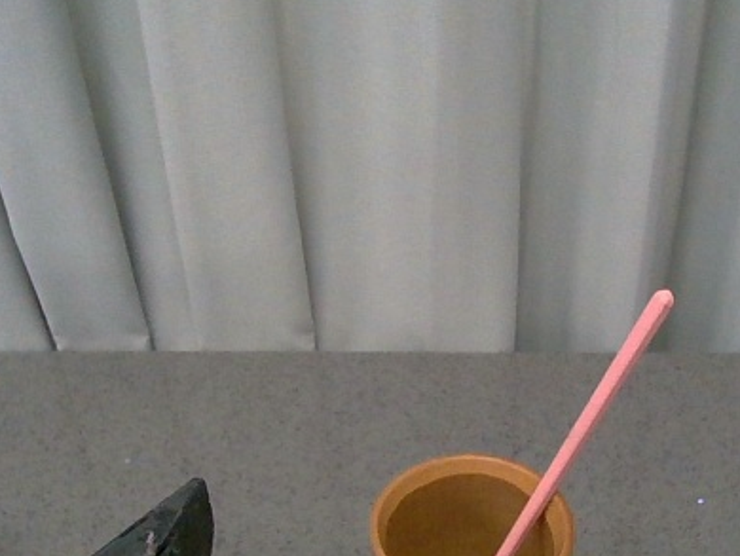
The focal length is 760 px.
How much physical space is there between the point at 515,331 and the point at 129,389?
0.313 m

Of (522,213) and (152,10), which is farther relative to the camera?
(522,213)

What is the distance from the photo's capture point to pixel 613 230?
1.909 feet

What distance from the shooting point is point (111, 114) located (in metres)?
0.589

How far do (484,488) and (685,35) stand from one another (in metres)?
0.366

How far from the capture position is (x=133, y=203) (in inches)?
24.25

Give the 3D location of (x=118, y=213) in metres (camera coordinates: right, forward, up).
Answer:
(-0.196, 0.621, 0.050)

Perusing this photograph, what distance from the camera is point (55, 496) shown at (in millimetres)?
506

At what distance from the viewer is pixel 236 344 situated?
645 mm

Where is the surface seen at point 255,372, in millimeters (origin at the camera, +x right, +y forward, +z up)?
(-91, 614, -77)

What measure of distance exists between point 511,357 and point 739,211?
0.218 meters

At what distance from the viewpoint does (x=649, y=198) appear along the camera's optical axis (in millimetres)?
558

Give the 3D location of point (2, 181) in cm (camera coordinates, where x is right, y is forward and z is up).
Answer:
(-26.3, 57.6, 6.9)

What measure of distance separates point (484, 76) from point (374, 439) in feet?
0.868

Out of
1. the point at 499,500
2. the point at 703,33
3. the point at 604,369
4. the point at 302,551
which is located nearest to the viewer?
the point at 499,500

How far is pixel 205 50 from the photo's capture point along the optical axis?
0.521 metres

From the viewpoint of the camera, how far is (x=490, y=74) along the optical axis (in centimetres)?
52.6

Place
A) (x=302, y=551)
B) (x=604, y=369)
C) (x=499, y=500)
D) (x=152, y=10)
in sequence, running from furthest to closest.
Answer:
(x=604, y=369) > (x=152, y=10) > (x=302, y=551) > (x=499, y=500)

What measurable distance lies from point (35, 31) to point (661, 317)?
0.453m

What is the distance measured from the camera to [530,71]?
0.556 metres

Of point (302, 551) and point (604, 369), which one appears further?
point (604, 369)

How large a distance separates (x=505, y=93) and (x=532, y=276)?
16.3cm

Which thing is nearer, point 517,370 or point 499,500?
point 499,500
